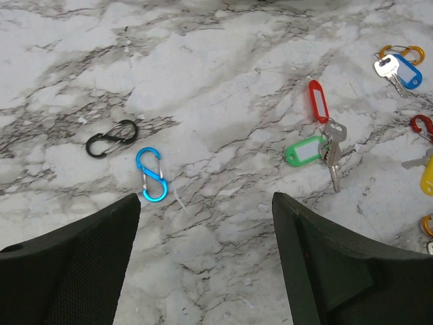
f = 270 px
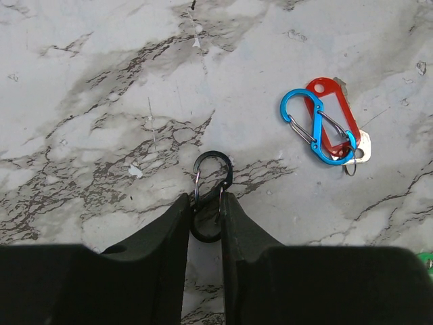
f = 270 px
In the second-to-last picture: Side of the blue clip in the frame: left.
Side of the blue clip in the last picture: right.
